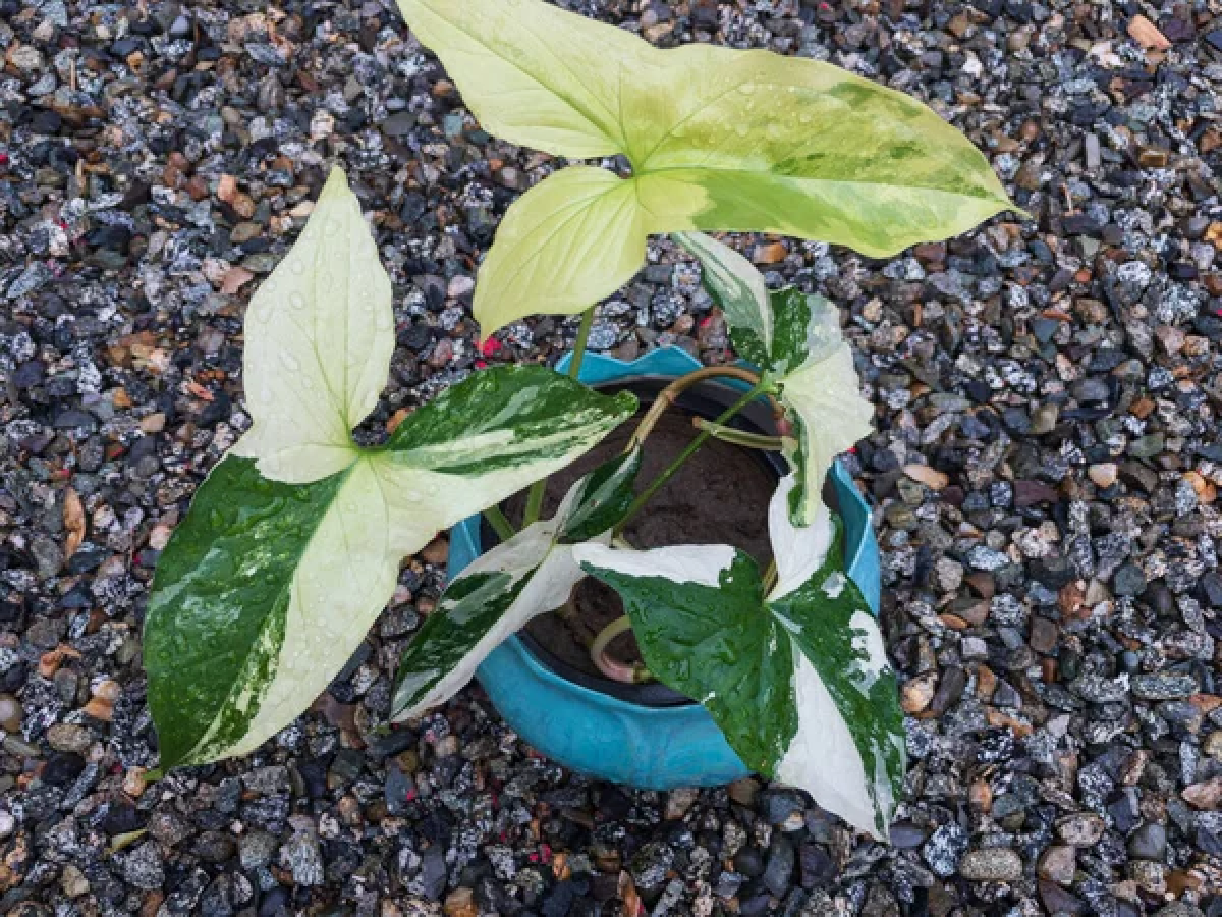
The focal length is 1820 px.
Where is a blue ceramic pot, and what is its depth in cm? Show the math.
Location: (618, 720)
Edges: (577, 769), (699, 365)
Apparent span = √((699 − 577)² + (769 − 365)²) = 422 px
Real span ≈ 16.0 cm
Depth = focal length × real span ÷ apparent span = 1820 × 16.0 ÷ 422 = 69.0 cm
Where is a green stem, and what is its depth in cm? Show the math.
Location: (573, 373)
Edges: (524, 526), (591, 306)
Apparent span = √((591 − 524)² + (526 − 306)²) = 230 px
Real span ≈ 8.7 cm
Depth = focal length × real span ÷ apparent span = 1820 × 8.7 ÷ 230 = 68.8 cm
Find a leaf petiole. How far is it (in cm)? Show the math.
Location: (689, 449)
Edges: (616, 532), (758, 380)
Apparent span = √((758 − 616)² + (532 − 380)²) = 208 px
Real span ≈ 7.3 cm
Depth = focal length × real span ÷ apparent span = 1820 × 7.3 ÷ 208 = 63.9 cm
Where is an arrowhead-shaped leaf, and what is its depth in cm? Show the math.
Location: (328, 494)
Edges: (161, 759), (385, 282)
Apparent span = √((385 − 161)² + (759 − 282)²) = 527 px
Real span ≈ 15.7 cm
Depth = focal length × real span ÷ apparent span = 1820 × 15.7 ÷ 527 = 54.2 cm
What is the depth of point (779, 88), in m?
0.552
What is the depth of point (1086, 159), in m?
0.976
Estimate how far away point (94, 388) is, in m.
0.871
